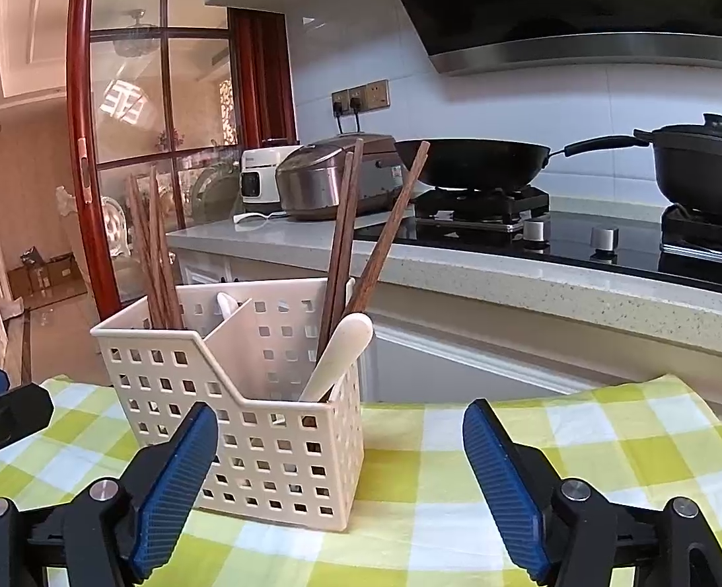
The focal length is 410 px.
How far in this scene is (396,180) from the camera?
105.4 cm

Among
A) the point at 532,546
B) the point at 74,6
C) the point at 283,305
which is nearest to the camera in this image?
the point at 532,546

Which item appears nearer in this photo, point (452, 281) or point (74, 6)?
point (452, 281)

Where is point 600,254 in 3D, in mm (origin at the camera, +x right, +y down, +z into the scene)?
(311, -53, 464)

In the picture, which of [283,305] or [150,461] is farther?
[283,305]

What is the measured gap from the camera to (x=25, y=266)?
13.125 feet

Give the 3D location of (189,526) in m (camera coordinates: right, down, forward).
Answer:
(-0.119, 0.163, 0.234)

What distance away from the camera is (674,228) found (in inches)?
17.72

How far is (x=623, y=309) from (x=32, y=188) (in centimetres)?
585.4

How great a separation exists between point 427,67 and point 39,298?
5.211m

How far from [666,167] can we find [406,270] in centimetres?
43.8

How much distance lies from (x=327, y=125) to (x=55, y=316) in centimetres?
358.2

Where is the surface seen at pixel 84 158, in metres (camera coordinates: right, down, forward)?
(-0.886, -0.446, 1.048)

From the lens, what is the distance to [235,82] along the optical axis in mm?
1426

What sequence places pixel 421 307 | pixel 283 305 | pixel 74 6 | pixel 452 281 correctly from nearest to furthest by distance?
1. pixel 283 305
2. pixel 452 281
3. pixel 421 307
4. pixel 74 6

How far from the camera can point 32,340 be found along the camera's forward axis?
2649mm

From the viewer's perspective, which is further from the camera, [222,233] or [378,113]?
[378,113]

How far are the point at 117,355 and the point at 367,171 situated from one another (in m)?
0.866

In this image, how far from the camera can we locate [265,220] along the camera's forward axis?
46.26 inches

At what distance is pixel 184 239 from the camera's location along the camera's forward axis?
3.594 feet

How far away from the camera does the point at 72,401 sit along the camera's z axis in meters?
0.397

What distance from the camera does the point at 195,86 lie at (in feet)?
4.375

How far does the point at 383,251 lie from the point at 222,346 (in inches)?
4.26
